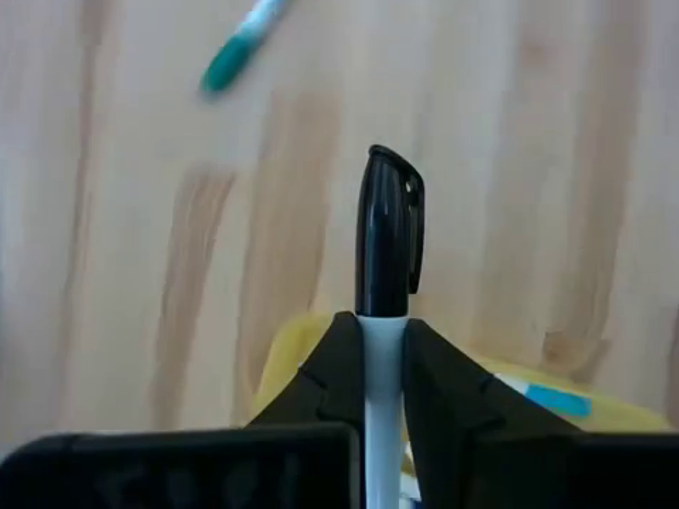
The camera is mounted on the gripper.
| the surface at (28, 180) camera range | 26.6 cm. |
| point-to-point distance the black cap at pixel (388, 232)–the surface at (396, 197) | 0.7 cm. |
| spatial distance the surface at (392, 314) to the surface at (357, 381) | 2.4 cm. |
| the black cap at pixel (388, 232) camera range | 9.1 cm. |
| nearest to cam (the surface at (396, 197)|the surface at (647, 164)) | The surface at (396, 197). |
